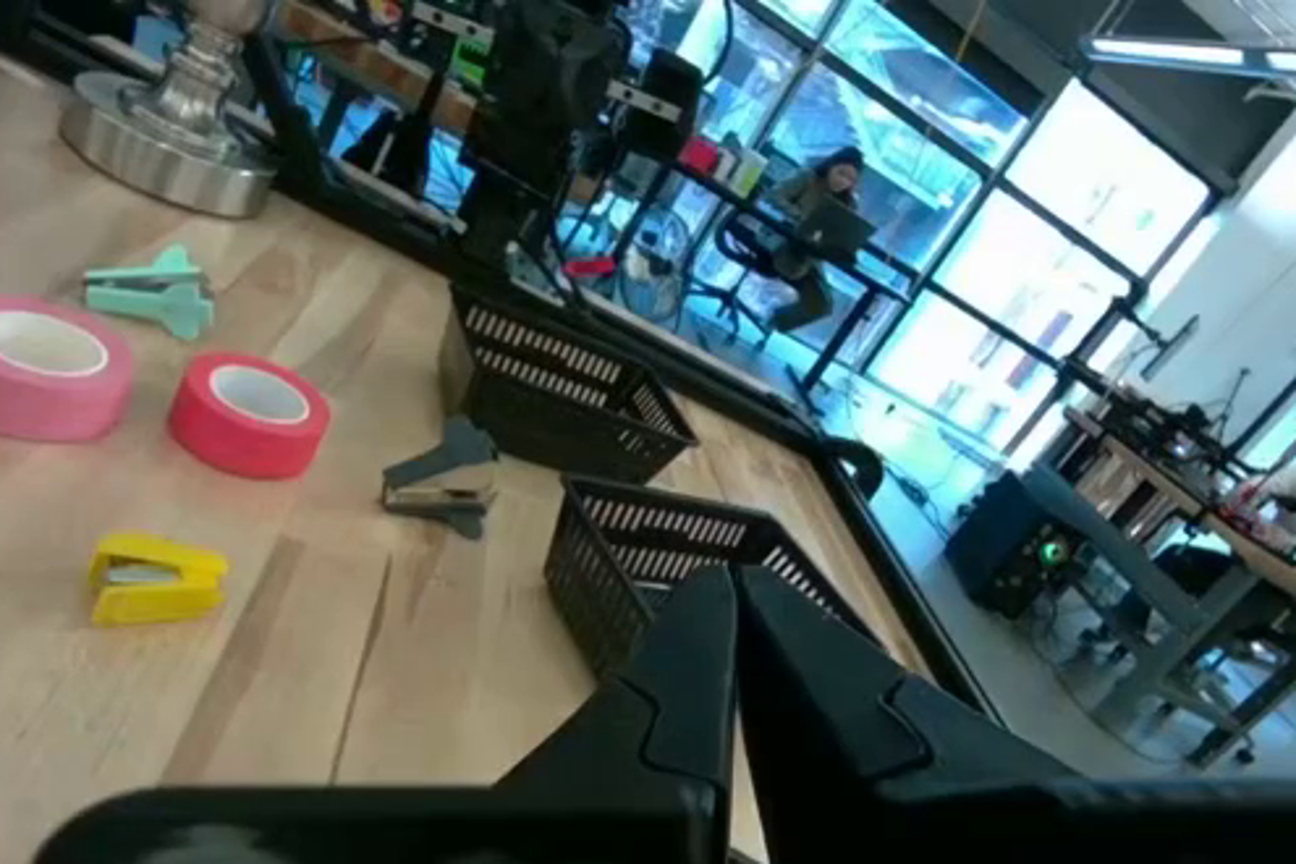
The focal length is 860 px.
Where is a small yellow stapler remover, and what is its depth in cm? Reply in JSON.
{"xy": [155, 577], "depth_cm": 27.0}
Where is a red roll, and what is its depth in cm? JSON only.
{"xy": [247, 414], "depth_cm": 35.2}
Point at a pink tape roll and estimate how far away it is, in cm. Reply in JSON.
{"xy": [32, 365], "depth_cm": 30.7}
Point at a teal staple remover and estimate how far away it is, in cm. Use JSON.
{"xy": [155, 291], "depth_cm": 41.2}
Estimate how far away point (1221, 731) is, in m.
3.50
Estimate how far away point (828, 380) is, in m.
4.45
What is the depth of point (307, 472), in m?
0.39
